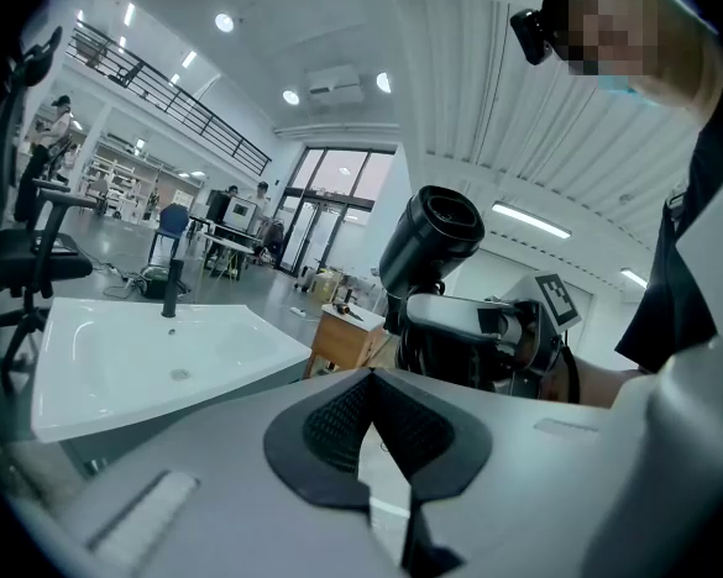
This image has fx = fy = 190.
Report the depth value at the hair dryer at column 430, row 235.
13 centimetres

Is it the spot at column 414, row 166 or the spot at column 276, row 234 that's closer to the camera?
the spot at column 414, row 166

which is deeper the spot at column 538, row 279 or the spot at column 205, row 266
the spot at column 205, row 266

